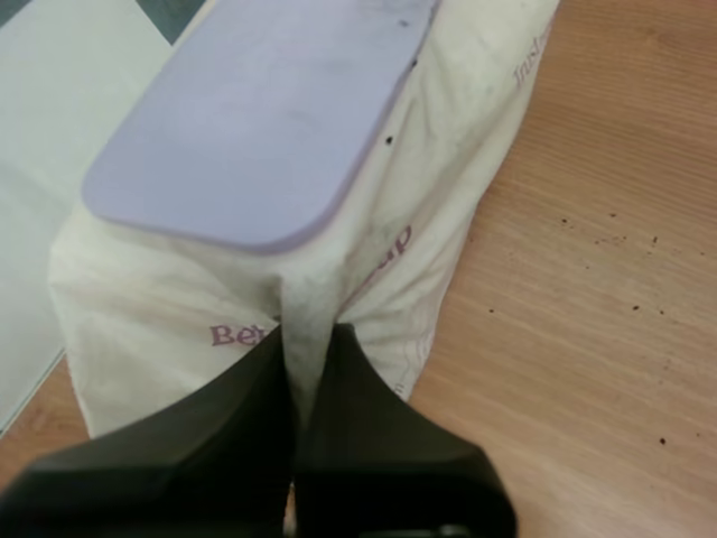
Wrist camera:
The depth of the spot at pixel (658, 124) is 8 inches.
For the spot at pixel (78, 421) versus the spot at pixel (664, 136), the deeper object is the spot at pixel (664, 136).
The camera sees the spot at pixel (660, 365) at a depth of 6 inches.
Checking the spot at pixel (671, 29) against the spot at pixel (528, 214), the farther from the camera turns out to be the spot at pixel (671, 29).
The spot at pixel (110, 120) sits 7 inches from the camera.
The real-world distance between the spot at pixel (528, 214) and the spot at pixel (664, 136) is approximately 3 inches.
